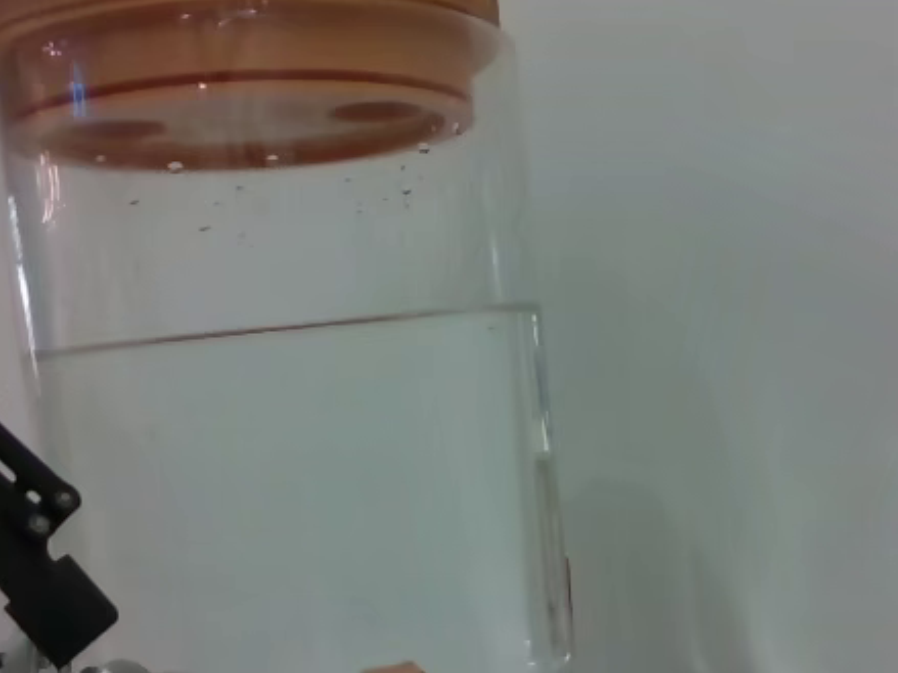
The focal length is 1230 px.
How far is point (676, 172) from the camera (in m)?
0.44
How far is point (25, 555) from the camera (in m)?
0.30
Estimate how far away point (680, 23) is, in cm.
43.0
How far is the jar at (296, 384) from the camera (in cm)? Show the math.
True size ≈ 13.8 cm
Edge pixels: (39, 413), (541, 358)
Size in pixels = sqrt((541 - 39)^2 + (413 - 358)^2) = 505 px
Depth = focal length * true size / size in pixels = 1230 * 13.8 / 505 = 33.6 cm
